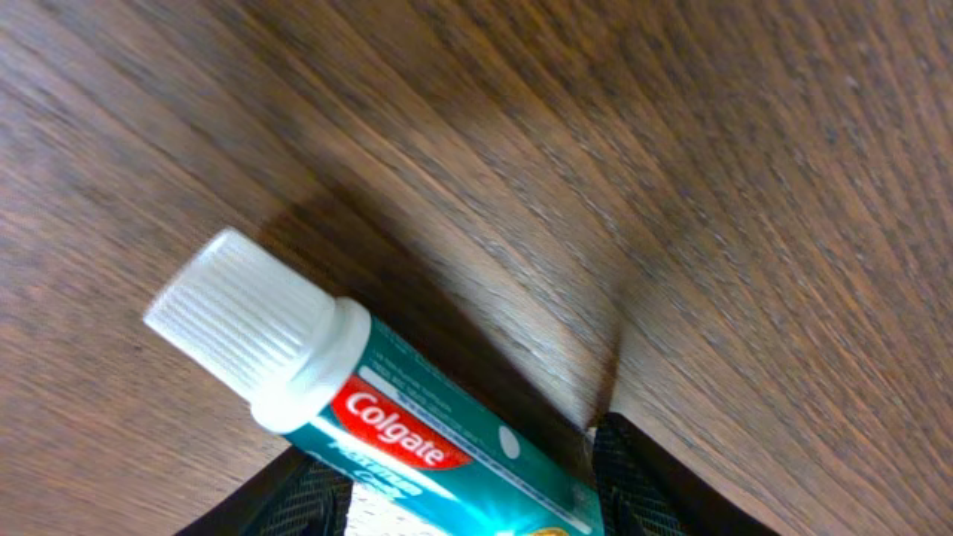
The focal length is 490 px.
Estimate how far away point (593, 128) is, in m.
0.071
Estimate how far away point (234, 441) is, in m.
0.098
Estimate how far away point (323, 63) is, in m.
0.064
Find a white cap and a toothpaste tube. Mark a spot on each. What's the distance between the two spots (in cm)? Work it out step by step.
White cap: pixel (240, 311), depth ≈ 6.3 cm
Toothpaste tube: pixel (343, 389), depth ≈ 6.4 cm
Offset across the image ≈ 1.7 cm
Depth offset = 6.4 − 6.3 = 0.1 cm
Distance = √(offset across the image² + depth offset²) = √(1.7² + 0.1²) = 1.7 cm
